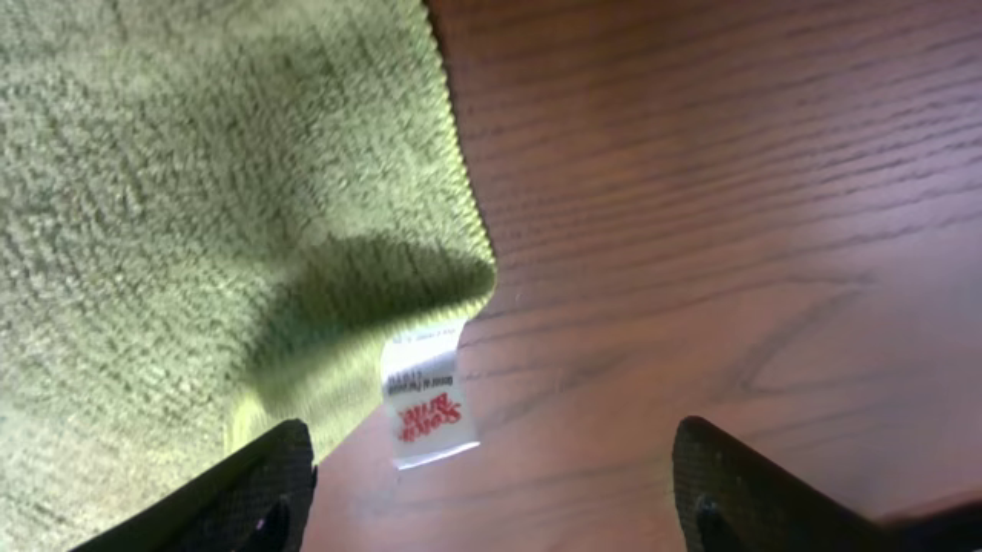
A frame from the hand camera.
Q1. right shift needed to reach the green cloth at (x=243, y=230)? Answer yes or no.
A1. no

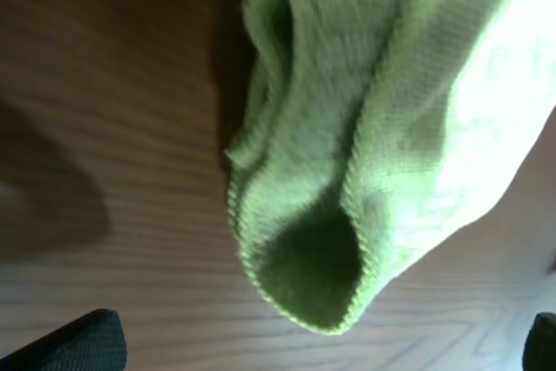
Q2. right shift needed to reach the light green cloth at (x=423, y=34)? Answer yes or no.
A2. yes

